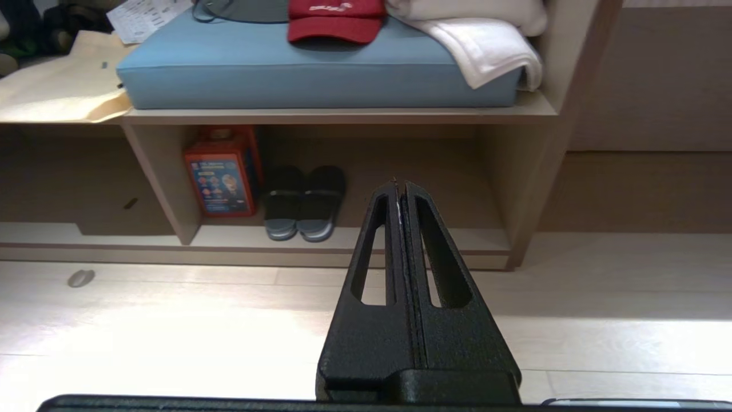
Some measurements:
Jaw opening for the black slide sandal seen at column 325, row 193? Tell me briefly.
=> I'd estimate 9.8 centimetres.
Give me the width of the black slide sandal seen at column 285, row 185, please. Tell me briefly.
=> Best guess: 9.4 centimetres.
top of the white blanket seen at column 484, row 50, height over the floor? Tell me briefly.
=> It reaches 53.2 centimetres.
